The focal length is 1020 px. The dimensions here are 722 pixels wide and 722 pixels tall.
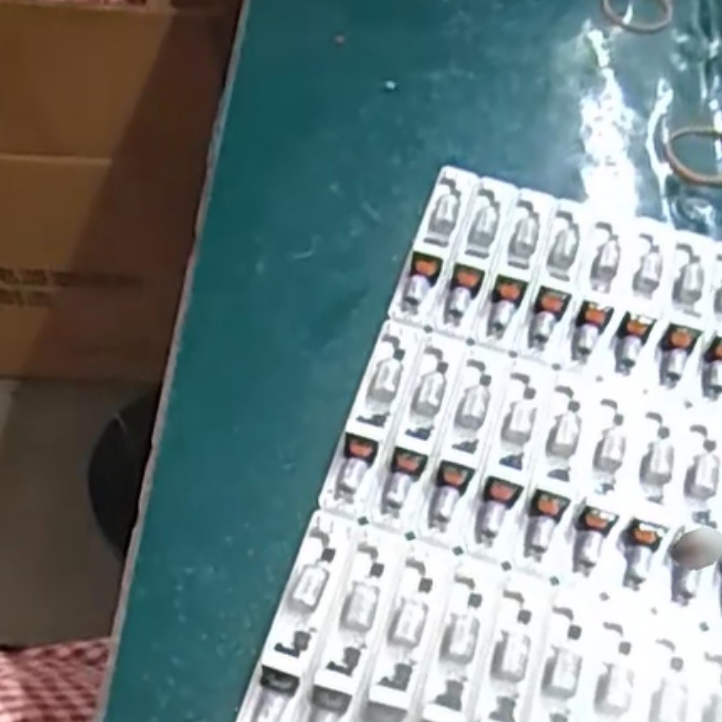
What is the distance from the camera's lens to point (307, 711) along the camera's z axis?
0.274 m

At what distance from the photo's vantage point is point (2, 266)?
0.980 metres

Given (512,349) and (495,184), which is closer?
(512,349)

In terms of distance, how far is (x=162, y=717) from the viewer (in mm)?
274

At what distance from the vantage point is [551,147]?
39.9 cm

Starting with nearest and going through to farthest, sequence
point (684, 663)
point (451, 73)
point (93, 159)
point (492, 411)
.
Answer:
point (684, 663) < point (492, 411) < point (451, 73) < point (93, 159)

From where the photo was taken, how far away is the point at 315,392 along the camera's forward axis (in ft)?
1.090

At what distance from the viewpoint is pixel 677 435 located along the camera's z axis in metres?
0.330

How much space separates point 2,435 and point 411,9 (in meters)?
0.834

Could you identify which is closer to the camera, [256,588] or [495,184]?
[256,588]

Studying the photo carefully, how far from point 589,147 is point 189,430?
191 mm

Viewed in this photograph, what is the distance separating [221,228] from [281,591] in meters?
0.139

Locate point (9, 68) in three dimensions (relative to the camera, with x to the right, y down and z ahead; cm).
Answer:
(-26.6, -22.1, 78.5)

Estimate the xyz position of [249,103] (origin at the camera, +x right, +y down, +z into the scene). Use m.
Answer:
(-0.044, -0.102, 0.413)

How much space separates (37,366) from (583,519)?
3.009 feet

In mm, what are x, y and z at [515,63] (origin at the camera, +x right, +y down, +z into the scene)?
(63, -122, 425)

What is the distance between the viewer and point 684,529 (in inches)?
12.23

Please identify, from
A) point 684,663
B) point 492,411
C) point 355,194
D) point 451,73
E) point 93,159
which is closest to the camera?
point 684,663

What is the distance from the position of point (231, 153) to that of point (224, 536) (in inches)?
6.26

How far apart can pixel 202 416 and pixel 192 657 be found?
7.9cm

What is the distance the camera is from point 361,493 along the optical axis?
0.311m

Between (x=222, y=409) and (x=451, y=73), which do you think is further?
(x=451, y=73)

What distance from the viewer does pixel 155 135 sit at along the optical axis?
841mm
